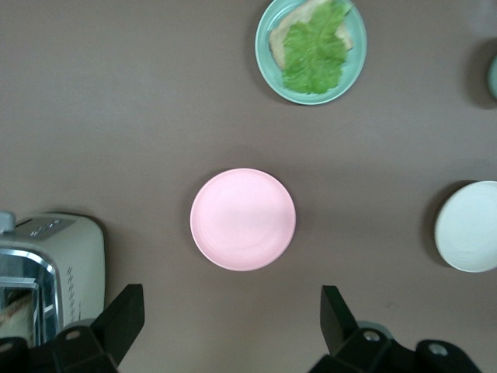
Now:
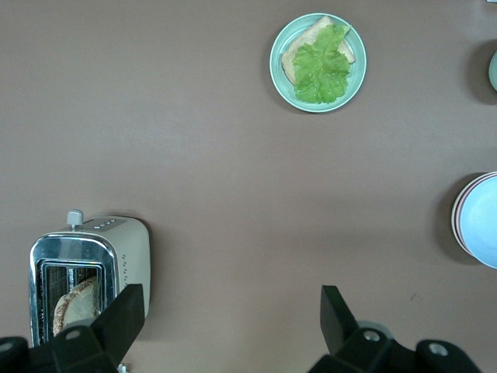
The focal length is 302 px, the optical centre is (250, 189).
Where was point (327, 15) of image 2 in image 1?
out of view
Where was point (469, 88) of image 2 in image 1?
[467, 89]
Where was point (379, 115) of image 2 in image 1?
[372, 112]
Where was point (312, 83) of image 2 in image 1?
[303, 70]
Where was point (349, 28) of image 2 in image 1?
[349, 8]
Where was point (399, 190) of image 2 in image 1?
[386, 195]
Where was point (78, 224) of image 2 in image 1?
[8, 230]
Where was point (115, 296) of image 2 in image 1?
[57, 320]
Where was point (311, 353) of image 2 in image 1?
[282, 363]
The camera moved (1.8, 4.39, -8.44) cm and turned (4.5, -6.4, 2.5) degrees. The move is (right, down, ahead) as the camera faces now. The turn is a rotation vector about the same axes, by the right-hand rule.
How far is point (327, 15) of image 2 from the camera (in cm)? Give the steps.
Same point in image 1: out of view, so can't triangulate
Depth by eye ~ 60.8 cm
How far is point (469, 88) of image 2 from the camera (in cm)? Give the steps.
Same point in image 1: (467, 89)
Lens distortion: small
With the camera's turn undone = (467, 89) rotated by (-4.5, 6.4, -2.5) degrees = (512, 96)
Parallax in x = 512 - 469 = 43 px
Pixels from centre = 512 - 250 = 262 px
Depth = (focal length * move right - pixels from centre * move ahead) / parallax = (302 * 1.8 - 262 * (-8.44)) / 43 = (543.6 - (-2211.28)) / 43 = 2754.88 / 43 = 64.1 cm
